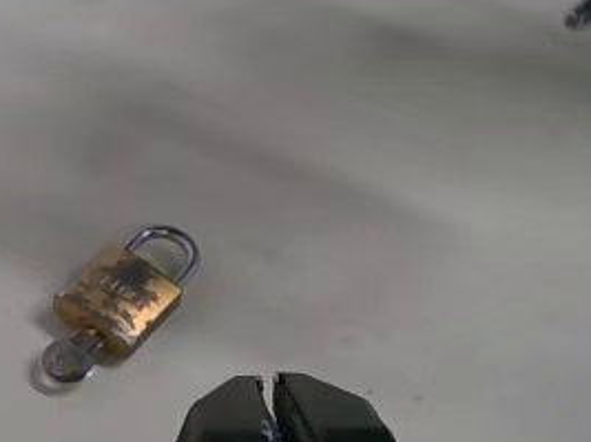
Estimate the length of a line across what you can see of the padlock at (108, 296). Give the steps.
Physical size ≈ 2.3 cm
Edge pixels: (81, 269), (147, 335)
Size in pixels = sqrt((147 - 81)^2 + (335 - 269)^2) = 93 px
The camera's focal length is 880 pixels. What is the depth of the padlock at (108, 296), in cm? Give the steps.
Distance = focal length * physical size / size in pixels = 880 * 2.3 / 93 = 21.8 cm
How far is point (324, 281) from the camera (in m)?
0.223
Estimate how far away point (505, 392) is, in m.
0.211
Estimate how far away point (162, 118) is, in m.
0.250
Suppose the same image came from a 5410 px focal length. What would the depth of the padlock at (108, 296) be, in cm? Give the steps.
Distance = focal length * physical size / size in pixels = 5410 * 2.3 / 93 = 133.8 cm
